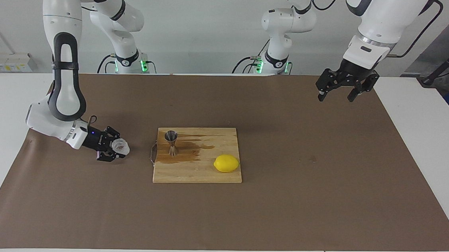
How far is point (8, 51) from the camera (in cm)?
184.2
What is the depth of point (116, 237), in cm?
79.7
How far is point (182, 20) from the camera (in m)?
1.686
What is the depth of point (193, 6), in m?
1.611
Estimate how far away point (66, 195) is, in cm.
87.9
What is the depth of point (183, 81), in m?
1.225
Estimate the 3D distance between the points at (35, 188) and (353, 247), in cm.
110.9
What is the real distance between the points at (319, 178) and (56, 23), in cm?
103.1
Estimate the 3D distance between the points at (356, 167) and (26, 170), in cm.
126.9
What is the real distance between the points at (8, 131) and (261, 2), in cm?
156.7
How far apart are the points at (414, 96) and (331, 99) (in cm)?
42.1
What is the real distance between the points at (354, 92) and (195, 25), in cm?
126.2
